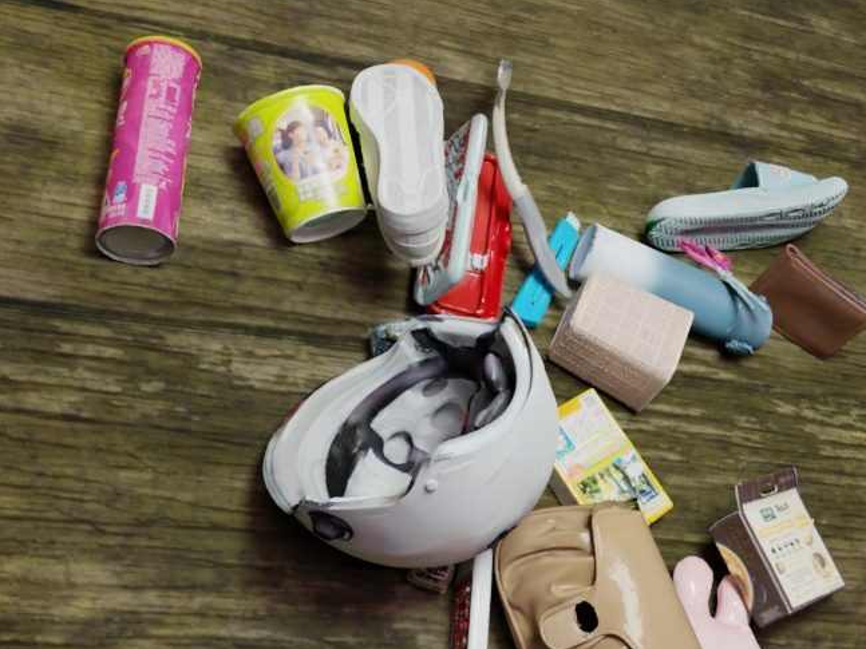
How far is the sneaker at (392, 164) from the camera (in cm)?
117.2
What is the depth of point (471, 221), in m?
1.168
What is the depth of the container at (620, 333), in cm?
122.2
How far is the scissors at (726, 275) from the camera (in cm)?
128.4
